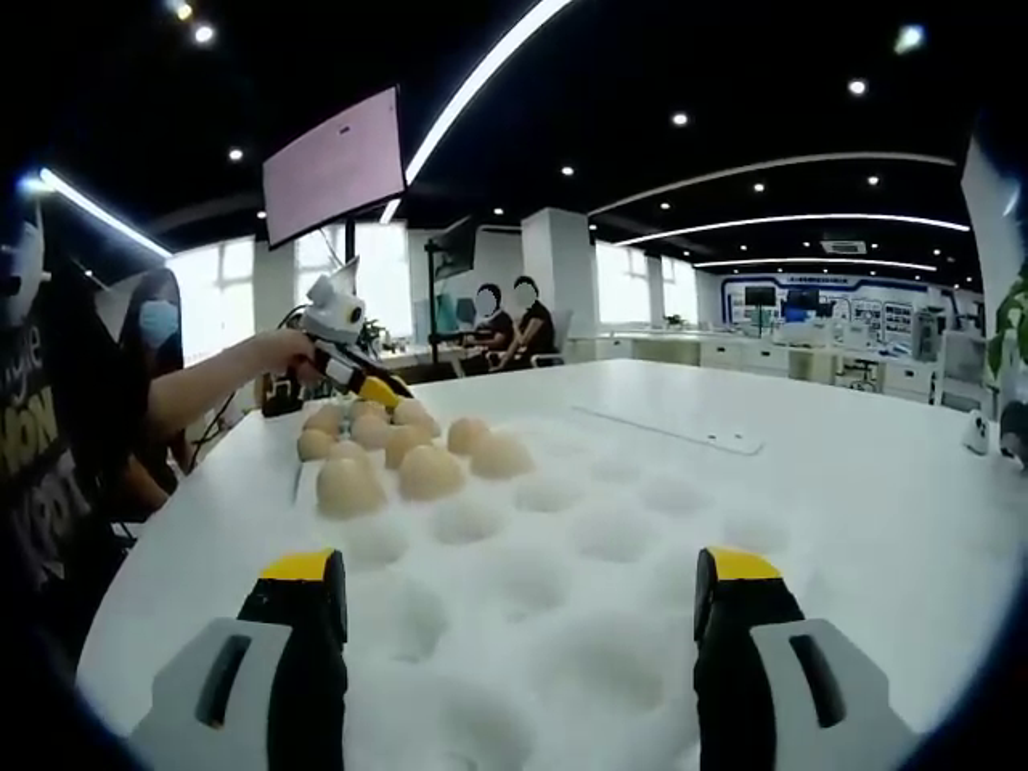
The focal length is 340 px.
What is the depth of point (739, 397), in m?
0.54
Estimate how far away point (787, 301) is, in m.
3.86
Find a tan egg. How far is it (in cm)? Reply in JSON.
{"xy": [429, 473], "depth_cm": 19.9}
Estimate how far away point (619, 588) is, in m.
0.11
